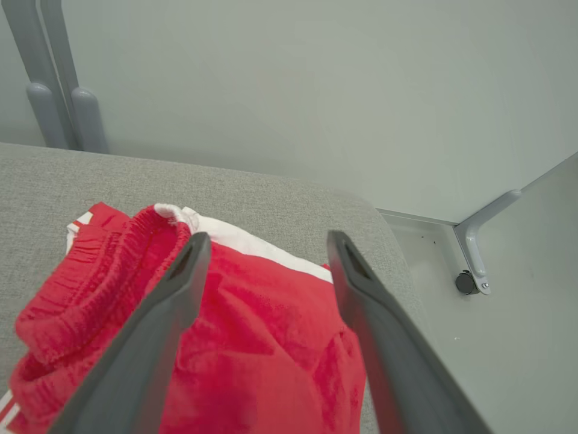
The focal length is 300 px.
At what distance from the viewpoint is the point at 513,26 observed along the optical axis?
18.72 inches

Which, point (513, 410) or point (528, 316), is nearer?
point (513, 410)

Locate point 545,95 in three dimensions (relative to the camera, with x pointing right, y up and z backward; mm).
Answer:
(480, 228, -592)

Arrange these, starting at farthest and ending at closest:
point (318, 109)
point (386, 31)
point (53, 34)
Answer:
point (318, 109), point (386, 31), point (53, 34)

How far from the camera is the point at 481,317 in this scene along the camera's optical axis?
0.75 m

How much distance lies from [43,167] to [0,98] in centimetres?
33.6

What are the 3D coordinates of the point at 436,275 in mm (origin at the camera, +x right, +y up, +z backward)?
(371, -148, -796)

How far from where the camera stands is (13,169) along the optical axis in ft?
0.78

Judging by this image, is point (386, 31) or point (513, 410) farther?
point (513, 410)

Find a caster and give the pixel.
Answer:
[466,281]

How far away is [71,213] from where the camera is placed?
230mm

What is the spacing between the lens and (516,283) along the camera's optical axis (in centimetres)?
85.3

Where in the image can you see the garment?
(256, 338)

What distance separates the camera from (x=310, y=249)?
303 millimetres

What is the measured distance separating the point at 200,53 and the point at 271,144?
22.7 centimetres

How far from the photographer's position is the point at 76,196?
0.24 m

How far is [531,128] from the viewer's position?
2.137 ft

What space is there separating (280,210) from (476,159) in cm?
60.4

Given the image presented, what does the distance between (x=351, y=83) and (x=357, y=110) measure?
6.2 centimetres
